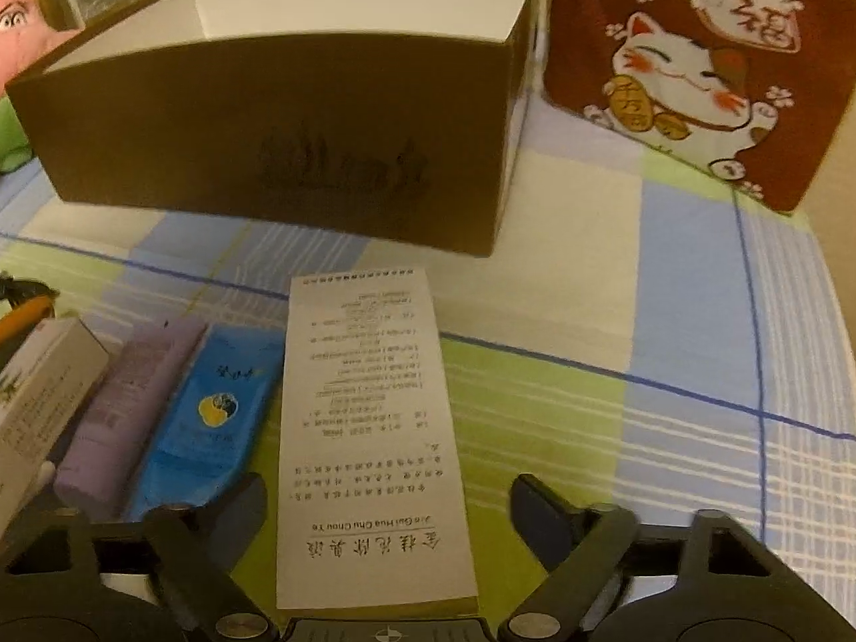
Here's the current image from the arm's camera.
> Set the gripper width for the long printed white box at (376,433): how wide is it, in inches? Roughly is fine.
Best guess: 2in.
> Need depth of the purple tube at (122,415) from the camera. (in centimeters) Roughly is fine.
Roughly 19cm from the viewpoint.
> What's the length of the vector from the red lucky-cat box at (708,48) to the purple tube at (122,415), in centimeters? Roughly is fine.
My estimate is 40cm.
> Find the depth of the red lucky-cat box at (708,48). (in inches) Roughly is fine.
Estimated at 9in.
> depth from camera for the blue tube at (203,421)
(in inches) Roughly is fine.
8in or so.
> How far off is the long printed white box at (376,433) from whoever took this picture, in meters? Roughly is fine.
Its depth is about 0.16m.
